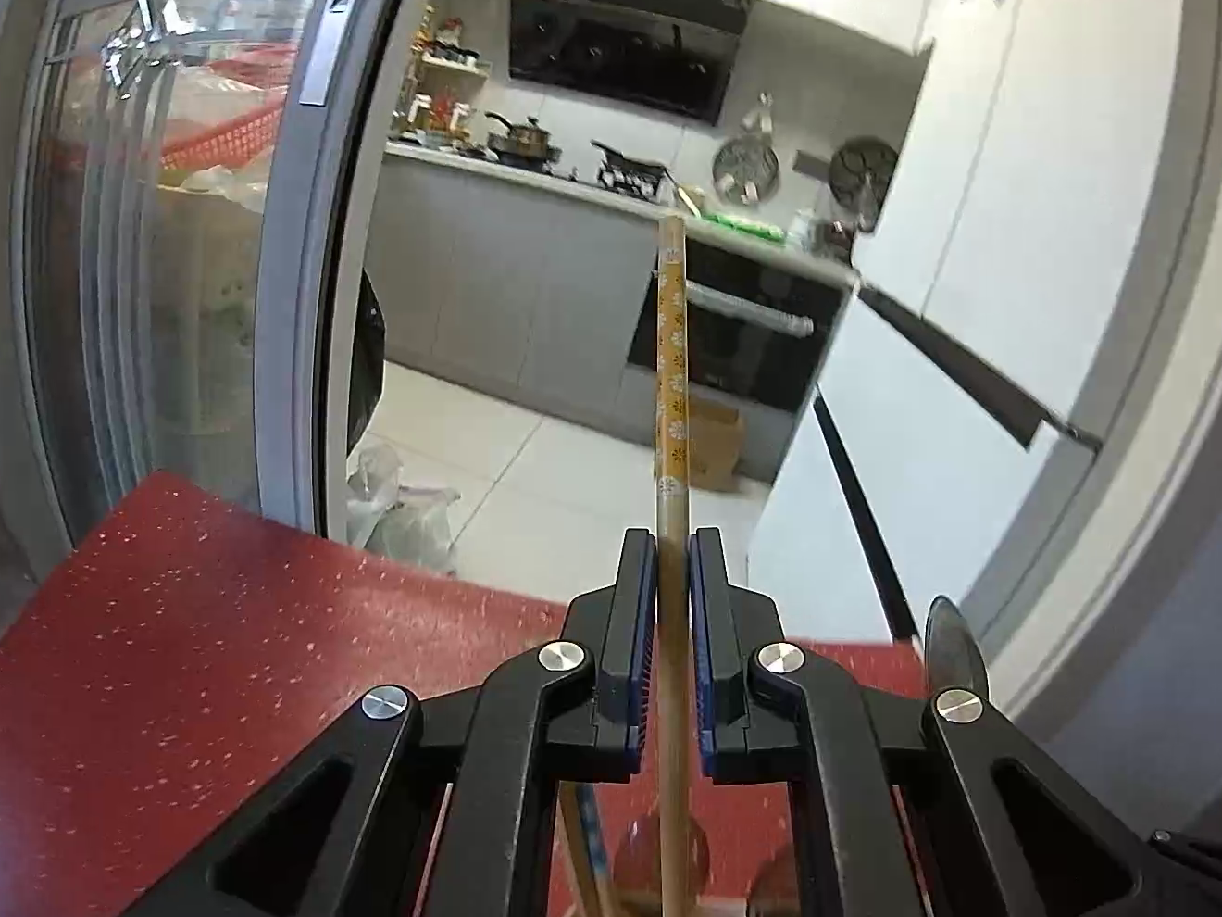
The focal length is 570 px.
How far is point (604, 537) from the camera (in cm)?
145.3
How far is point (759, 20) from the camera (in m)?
1.74
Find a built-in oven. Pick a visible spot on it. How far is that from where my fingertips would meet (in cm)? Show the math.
Where the fingertips would meet: pixel (673, 547), depth ≈ 13.1 cm
Built-in oven: pixel (757, 322), depth ≈ 177.2 cm
Ahead = object depth − fingertip depth = 177.2 − 13.1 = 164.1 cm
Right of the fingertips ≈ 26.1 cm
Down from the fingertips ≈ -27.3 cm
Distance = √(ahead² + right² + down²) = √(164.1² + 26.1² + (-27.3)²) = 168.4 cm
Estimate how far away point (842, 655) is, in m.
0.47
